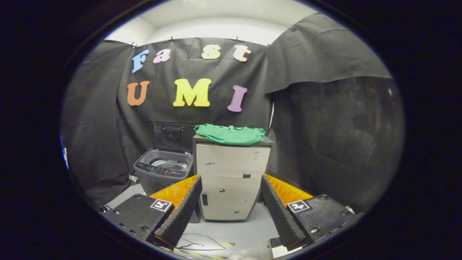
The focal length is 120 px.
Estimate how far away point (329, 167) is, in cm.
45.9
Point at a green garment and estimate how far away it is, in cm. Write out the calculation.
Location: (231, 134)
Opposite edges: (195, 132), (263, 138)
Size in pixels = √((263 - 195)² + (138 - 132)²) = 68 px
Physical size ≈ 32.4 cm
Depth = focal length · physical size / size in pixels = 120 · 32.4 / 68 = 57.2 cm
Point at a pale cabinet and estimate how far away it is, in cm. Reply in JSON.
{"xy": [231, 180], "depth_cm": 55.5}
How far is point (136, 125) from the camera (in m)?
0.965
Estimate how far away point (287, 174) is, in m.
0.840
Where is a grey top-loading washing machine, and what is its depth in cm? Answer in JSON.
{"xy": [162, 172], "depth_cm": 51.8}
